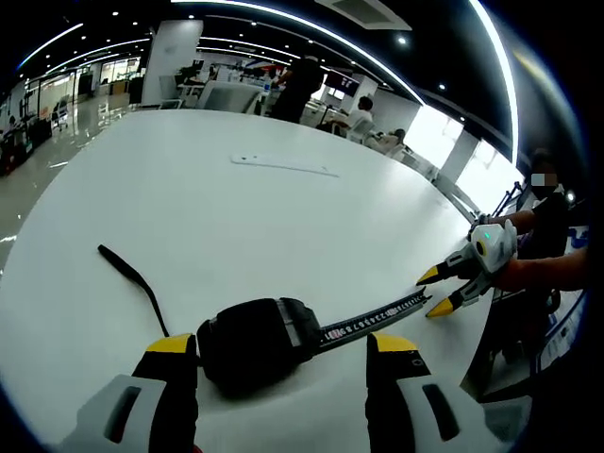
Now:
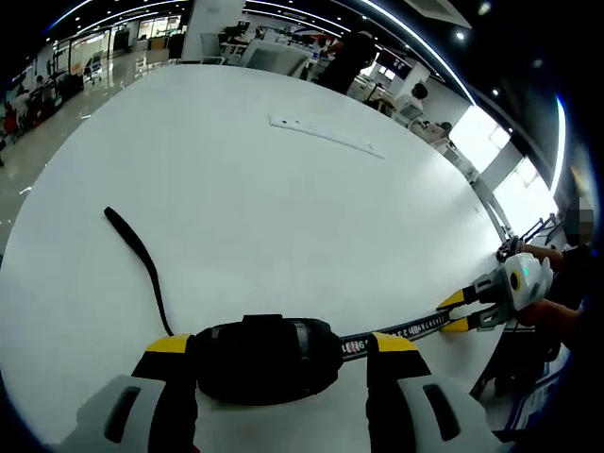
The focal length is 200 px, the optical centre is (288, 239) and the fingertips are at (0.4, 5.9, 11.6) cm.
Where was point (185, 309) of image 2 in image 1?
[182, 321]
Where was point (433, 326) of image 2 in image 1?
[410, 306]
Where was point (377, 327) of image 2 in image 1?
[355, 315]
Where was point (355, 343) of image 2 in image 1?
[336, 331]
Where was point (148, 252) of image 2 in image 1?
[143, 279]
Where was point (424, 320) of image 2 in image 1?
[399, 302]
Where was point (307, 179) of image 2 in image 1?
[272, 206]
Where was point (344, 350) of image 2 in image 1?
[328, 338]
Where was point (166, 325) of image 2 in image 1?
[167, 334]
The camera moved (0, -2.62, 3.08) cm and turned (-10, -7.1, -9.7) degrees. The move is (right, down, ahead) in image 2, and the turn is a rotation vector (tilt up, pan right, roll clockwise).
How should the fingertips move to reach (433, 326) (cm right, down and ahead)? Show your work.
Match in image 1: (410, 306)
Lens distortion: too large to triangulate
Estimated depth: about 20.9 cm
Right of the camera: about 20.7 cm
Down from the camera: about 12.3 cm
Offset = (right, down, depth) - fingertips = (20.7, 12.3, 20.9) - (0.4, 5.9, 11.6) = (20.3, 6.4, 9.3) cm
Would the fingertips close on that exact spot? no
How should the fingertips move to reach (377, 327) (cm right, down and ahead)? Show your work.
Match in image 1: (355, 315)
Lens distortion: too large to triangulate
Estimated depth: about 20.0 cm
Right of the camera: about 10.3 cm
Down from the camera: about 10.3 cm
Offset = (right, down, depth) - fingertips = (10.3, 10.3, 20.0) - (0.4, 5.9, 11.6) = (9.9, 4.4, 8.4) cm
Would the fingertips close on that exact spot? no
